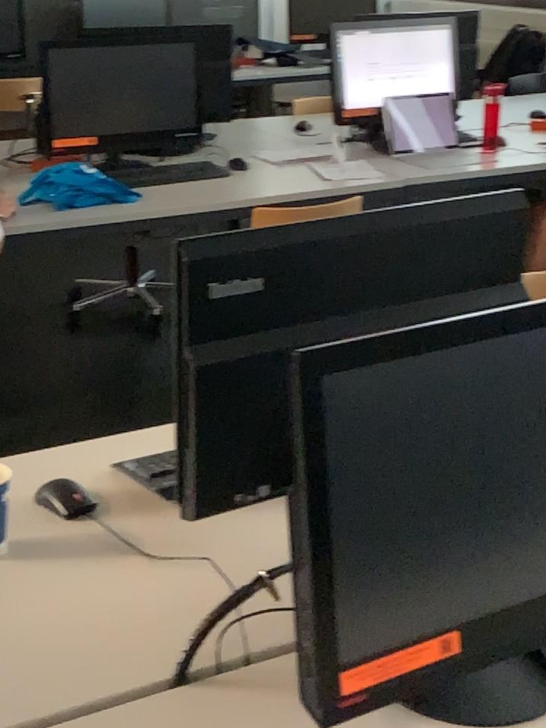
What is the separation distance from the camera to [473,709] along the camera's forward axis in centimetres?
139

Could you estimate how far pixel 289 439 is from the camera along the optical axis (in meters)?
1.21

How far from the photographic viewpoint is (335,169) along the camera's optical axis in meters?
4.29

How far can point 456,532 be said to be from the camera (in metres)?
1.32

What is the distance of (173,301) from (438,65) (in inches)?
138

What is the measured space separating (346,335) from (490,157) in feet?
10.9

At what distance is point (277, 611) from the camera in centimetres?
160

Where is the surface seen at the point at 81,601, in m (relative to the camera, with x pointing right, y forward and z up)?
(-0.25, 1.62, -0.31)

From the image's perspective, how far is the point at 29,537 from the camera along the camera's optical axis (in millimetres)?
1773

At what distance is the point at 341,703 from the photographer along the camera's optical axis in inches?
51.2

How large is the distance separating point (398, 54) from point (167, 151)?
1027 millimetres

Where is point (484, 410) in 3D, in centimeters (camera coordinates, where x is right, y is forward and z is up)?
(22, 131, -5)

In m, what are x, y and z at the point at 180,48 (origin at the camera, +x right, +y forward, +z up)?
(-0.36, 4.61, 1.21)

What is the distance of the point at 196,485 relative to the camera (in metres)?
1.67

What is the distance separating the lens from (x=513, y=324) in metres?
1.31

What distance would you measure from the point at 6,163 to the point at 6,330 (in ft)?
2.21
